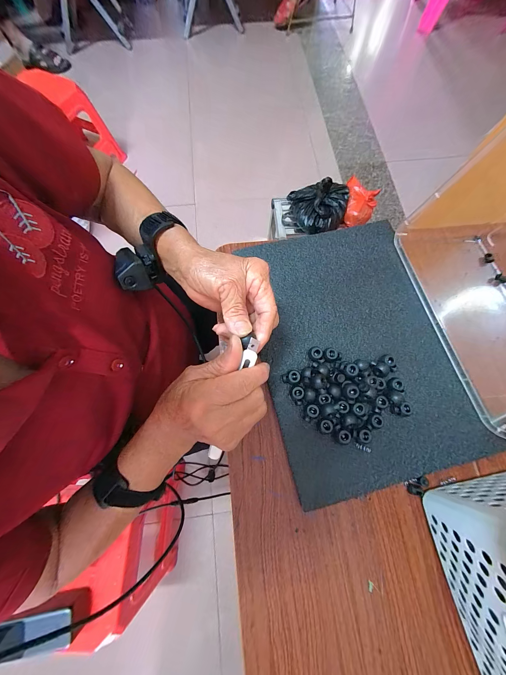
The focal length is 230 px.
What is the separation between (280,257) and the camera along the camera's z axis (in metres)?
0.336

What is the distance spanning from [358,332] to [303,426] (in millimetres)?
142

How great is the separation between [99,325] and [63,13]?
6.973ft

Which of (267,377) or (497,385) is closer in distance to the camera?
(267,377)

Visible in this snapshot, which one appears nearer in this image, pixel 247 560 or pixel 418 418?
pixel 247 560

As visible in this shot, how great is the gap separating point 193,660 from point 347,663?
3.094 feet

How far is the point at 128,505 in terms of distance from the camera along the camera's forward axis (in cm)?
23.3

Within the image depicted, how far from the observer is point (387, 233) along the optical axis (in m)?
0.351

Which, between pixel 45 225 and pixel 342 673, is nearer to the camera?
pixel 45 225

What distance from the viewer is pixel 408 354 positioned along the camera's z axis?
0.299 metres

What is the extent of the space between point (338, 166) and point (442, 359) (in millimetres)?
1177

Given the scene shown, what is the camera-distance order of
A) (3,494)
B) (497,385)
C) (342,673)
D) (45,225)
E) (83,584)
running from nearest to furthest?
(3,494)
(45,225)
(342,673)
(497,385)
(83,584)

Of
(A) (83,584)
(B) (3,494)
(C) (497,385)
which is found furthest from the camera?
(A) (83,584)

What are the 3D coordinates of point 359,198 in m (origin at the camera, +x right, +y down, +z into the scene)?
(0.337, -0.439, 0.728)

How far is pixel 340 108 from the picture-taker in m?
1.266

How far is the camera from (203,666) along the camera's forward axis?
2.346 ft

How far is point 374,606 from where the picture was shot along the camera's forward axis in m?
0.229

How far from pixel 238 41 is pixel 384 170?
123.2 centimetres

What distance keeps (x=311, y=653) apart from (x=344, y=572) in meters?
0.071

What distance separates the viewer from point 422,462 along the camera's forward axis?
0.859 feet

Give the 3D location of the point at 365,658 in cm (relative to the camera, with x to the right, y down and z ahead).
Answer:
(10.6, 30.2, 21.7)

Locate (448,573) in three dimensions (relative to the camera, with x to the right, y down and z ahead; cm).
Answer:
(19.0, 22.9, 22.4)

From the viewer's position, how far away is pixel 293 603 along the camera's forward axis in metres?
0.230
